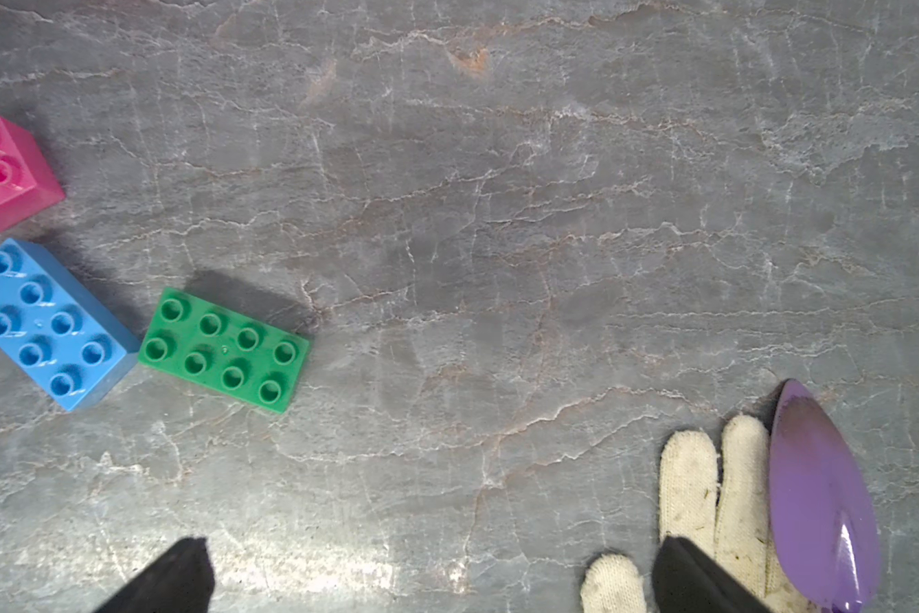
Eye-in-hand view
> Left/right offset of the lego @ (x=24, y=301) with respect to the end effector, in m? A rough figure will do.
0.16 m to the left
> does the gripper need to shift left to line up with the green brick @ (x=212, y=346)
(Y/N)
Y
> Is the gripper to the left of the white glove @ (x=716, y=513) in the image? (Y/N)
Y
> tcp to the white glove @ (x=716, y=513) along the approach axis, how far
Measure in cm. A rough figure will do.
About 11 cm
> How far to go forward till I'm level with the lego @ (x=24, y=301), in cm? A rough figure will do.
About 10 cm
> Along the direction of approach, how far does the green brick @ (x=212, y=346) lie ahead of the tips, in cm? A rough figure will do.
About 10 cm
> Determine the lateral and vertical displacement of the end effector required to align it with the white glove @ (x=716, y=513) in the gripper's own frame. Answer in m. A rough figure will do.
0.15 m to the right / 0.11 m down
